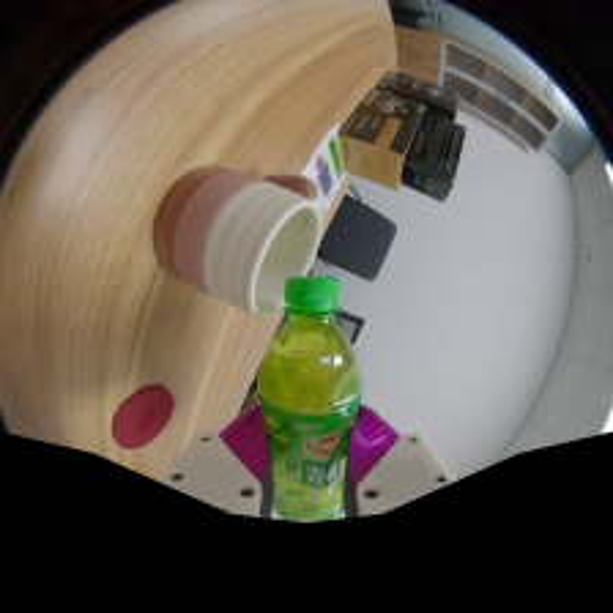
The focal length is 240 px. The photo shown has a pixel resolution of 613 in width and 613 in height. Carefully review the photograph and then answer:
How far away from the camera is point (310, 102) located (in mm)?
175

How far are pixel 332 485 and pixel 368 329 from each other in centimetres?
134.1

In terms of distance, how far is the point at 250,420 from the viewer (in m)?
0.11

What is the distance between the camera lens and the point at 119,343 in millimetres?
125

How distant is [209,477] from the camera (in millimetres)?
63

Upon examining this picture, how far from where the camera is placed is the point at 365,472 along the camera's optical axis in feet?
0.24

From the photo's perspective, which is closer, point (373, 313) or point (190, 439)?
point (190, 439)

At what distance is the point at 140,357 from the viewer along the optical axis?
0.494 feet

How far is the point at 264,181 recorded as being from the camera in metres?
0.12

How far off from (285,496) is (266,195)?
6.86 inches

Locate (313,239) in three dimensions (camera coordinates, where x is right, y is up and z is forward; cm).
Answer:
(0.3, 4.3, 15.3)

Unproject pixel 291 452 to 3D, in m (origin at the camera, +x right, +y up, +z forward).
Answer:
(-0.008, -0.073, 0.102)

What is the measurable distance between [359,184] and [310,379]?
1.61 metres

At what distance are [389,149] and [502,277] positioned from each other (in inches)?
59.38

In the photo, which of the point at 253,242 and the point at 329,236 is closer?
the point at 253,242

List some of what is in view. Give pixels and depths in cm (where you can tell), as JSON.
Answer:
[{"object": "flat red disc", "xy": [143, 417], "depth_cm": 16.7}, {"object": "pinkish-brown cup", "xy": [231, 225], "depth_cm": 10.1}, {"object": "bench", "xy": [192, 110]}, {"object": "green bottle", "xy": [313, 406], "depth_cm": 9.3}]

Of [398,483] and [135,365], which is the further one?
[135,365]

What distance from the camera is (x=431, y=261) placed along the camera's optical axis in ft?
4.31
